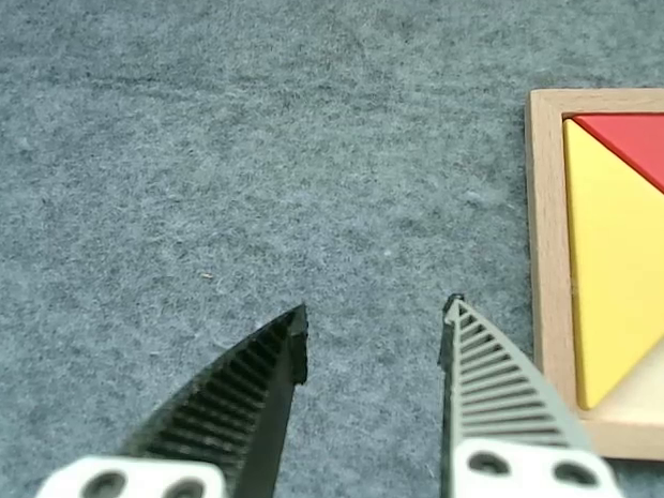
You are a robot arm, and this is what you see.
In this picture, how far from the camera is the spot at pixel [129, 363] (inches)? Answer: About 7.0 inches from the camera.
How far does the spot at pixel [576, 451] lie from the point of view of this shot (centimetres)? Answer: Estimated at 7.6 centimetres.
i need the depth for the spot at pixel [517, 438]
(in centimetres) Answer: 8.1 centimetres, roughly.
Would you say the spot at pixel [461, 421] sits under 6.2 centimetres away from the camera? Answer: Nope.
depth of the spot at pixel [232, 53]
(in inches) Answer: It's about 8.1 inches away.
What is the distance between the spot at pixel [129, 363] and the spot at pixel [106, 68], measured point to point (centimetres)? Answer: Roughly 12.6 centimetres.
